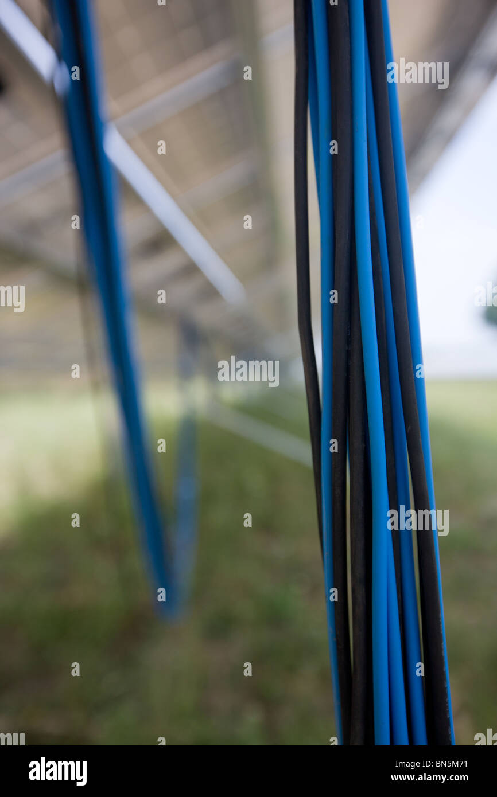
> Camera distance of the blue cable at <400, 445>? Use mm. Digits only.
220
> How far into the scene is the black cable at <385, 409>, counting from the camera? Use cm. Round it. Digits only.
21
